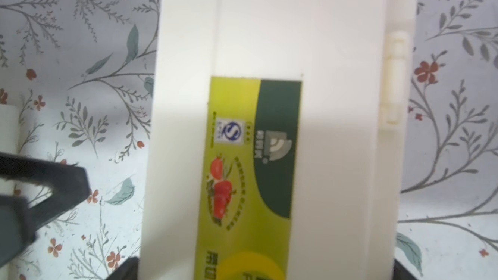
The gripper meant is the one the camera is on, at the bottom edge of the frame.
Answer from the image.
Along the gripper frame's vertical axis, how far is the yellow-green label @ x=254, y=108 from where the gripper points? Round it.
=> It's 6 cm up.
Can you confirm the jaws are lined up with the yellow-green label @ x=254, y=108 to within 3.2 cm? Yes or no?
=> No.
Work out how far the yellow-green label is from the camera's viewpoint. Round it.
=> It's 8 cm away.
